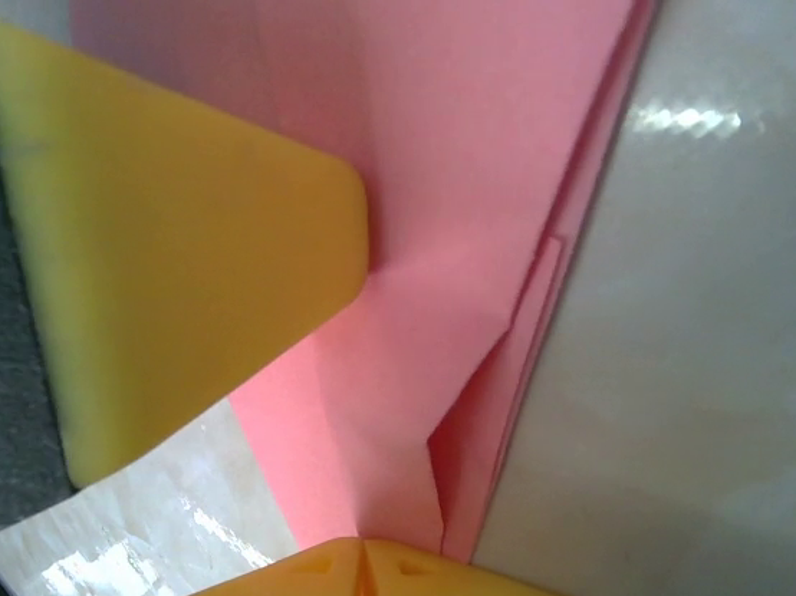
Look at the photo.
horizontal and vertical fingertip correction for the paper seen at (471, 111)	right: 10 millimetres, then up: 69 millimetres
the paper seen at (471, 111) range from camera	57 millimetres
